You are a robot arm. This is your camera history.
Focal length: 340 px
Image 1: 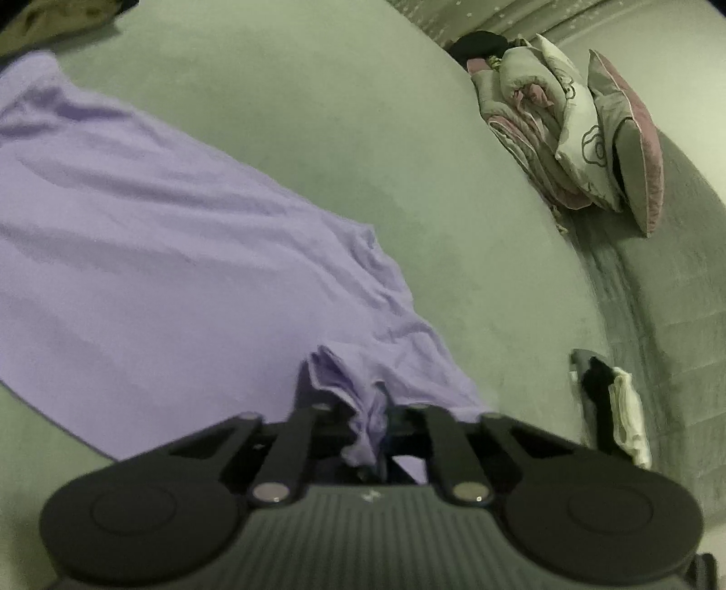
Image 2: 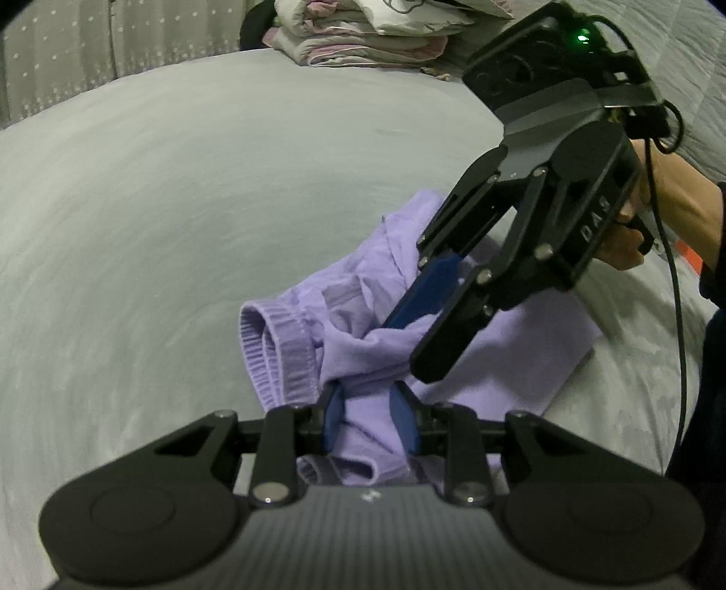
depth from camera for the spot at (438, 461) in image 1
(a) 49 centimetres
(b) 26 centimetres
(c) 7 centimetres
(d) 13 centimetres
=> (c)
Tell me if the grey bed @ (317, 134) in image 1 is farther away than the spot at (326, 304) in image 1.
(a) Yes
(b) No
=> (a)
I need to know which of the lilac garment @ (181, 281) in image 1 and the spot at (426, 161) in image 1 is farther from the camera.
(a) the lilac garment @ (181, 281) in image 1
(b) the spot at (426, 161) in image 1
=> (b)
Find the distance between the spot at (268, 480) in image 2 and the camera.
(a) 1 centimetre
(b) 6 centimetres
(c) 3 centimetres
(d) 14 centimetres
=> (b)
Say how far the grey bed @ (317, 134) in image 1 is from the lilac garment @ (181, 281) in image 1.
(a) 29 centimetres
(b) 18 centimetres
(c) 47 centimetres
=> (b)
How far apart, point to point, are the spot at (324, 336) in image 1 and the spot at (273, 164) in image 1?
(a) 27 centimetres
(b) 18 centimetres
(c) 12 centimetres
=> (c)
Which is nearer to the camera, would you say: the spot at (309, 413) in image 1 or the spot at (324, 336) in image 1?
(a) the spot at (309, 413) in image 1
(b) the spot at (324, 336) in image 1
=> (a)
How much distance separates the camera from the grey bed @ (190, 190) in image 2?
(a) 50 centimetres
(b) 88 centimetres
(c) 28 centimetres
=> (c)
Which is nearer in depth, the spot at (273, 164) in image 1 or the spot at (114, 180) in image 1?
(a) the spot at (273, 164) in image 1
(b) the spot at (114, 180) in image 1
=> (b)
